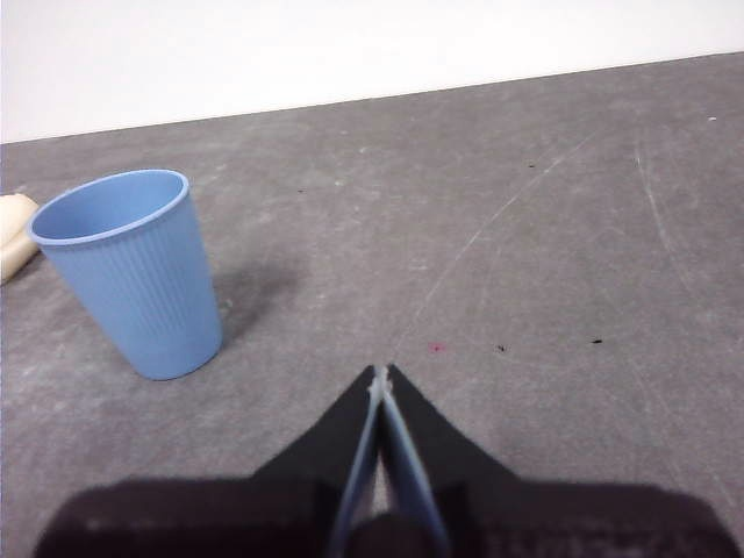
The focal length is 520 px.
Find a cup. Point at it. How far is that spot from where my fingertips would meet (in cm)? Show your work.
Where the fingertips would meet: pixel (380, 378), depth ≈ 13.4 cm
Cup: pixel (117, 235), depth ≈ 24.5 cm
Forward = object depth - fingertip depth = 24.5 - 13.4 = 11.1 cm
Right of the fingertips ≈ -12.2 cm
Down from the fingertips ≈ -4.5 cm
Straight-line distance = √(forward² + right² + down²) = √(11.1² + (-12.2)² + (-4.5)²) = 17.1 cm
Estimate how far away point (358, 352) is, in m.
0.315
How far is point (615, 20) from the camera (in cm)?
66.1
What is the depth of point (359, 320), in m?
0.340
